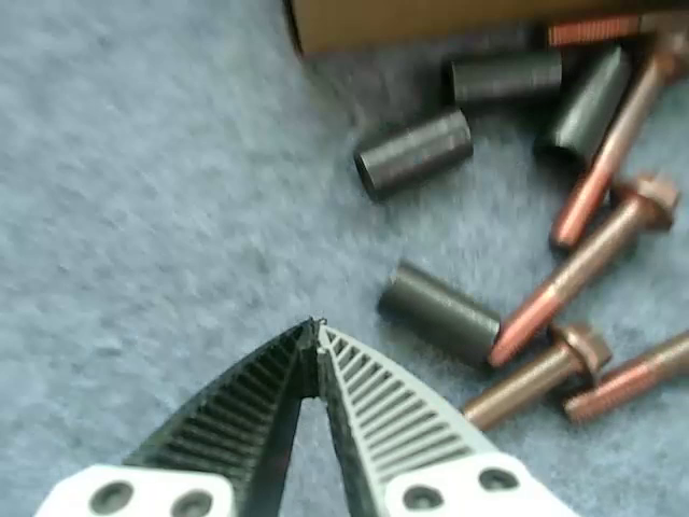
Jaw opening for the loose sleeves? roughly 17 millimeters
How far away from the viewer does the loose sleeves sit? Around 140 millimeters.
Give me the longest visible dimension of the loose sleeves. Roughly 34 millimeters.
